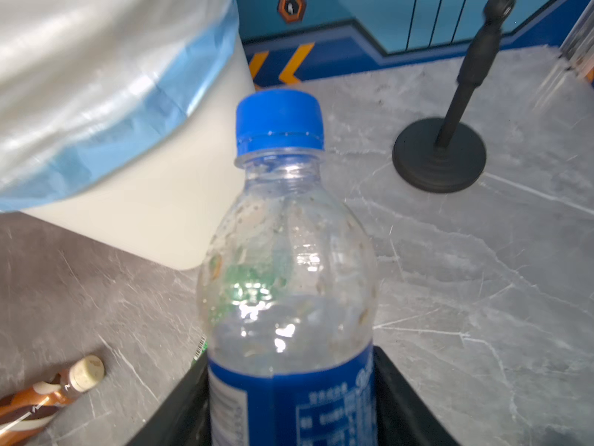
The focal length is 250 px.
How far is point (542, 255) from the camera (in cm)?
27.3
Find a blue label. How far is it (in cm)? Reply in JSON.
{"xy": [318, 407], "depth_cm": 6.3}
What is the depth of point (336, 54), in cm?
44.6
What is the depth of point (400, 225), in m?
0.318
